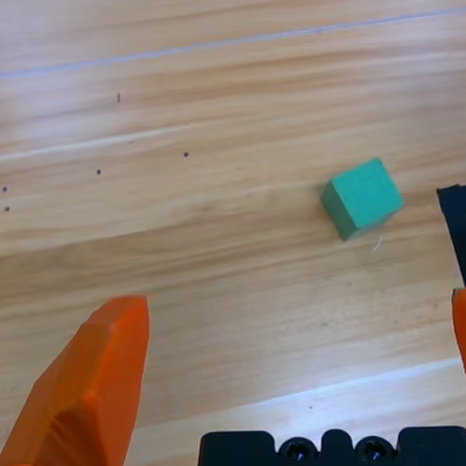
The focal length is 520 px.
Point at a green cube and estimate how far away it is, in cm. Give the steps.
Location: (363, 197)
Edges: (331, 216), (392, 181)
Span in pixels = √((392 - 331)² + (216 - 181)²) = 70 px
True span ≈ 5.1 cm
Depth = focal length · true span / span in pixels = 520 · 5.1 / 70 = 37.9 cm
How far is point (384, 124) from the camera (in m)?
0.416
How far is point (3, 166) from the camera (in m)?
0.383
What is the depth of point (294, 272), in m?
0.388
